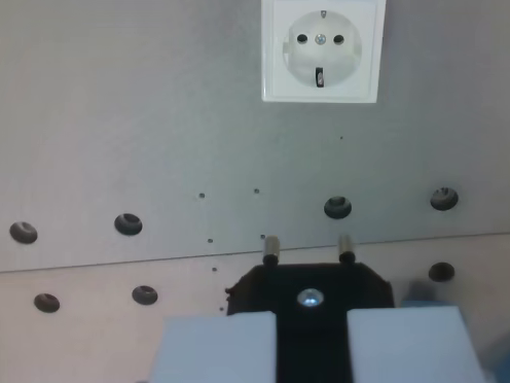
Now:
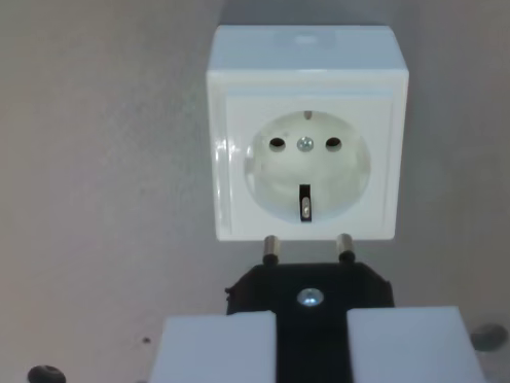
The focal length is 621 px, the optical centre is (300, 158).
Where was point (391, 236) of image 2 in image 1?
[374, 101]
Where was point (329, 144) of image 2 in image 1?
[336, 40]
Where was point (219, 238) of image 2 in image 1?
[263, 99]
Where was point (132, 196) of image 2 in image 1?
[198, 84]
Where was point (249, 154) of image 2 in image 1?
[286, 40]
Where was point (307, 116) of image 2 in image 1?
[323, 15]
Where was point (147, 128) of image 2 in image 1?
[212, 34]
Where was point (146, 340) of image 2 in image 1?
[201, 195]
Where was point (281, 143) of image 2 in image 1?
[304, 39]
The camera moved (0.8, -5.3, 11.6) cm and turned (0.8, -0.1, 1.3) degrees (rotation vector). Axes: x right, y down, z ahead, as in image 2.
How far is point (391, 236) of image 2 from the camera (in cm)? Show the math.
In image 1: (374, 101)
Lens distortion: small
With the camera's turn undone = (374, 101) rotated by (-0.8, 0.1, -1.3) degrees = (374, 108)
Disparity in y = 108 - 236 = -128 px
Pixels from centre = 108 - 158 = -50 px
Depth = (focal length * move down - pixels from centre * move ahead) / disparity = (621 * (-5.3) - (-50) * 11.6) / (-128) = (-3291.3 - (-580)) / (-128) = -2711.3 / (-128) = 21.2 cm
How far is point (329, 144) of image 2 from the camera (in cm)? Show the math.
In image 1: (336, 40)
Lens distortion: small
With the camera's turn undone = (336, 40) rotated by (-0.8, 0.1, -1.3) degrees = (334, 48)
Disparity in y = 48 - 144 = -96 px
Pixels from centre = 48 - 158 = -110 px
Depth = (focal length * move down - pixels from centre * move ahead) / disparity = (621 * (-5.3) - (-110) * 11.6) / (-96) = (-3291.3 - (-1276)) / (-96) = -2015.3 / (-96) = 21.0 cm
